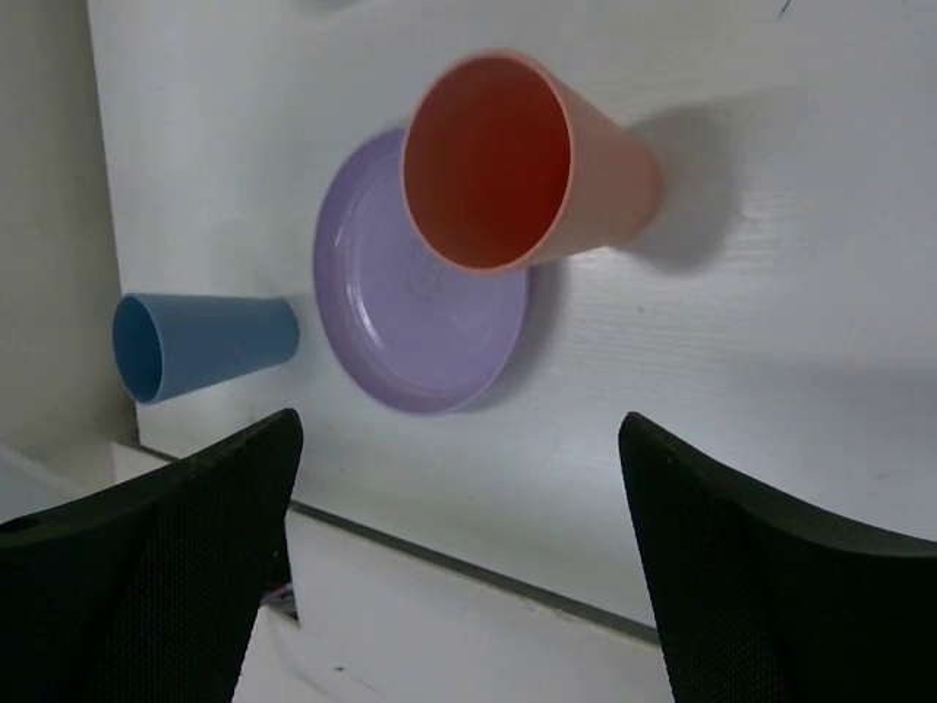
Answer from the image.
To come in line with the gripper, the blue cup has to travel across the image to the right.
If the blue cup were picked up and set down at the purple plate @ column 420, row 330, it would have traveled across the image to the right.
